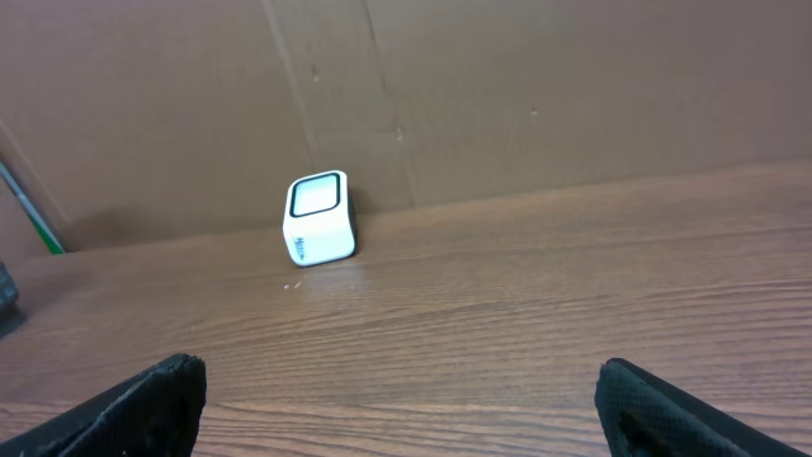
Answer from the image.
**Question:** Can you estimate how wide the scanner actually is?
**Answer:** The width across the scanner works out to 0.091 meters.

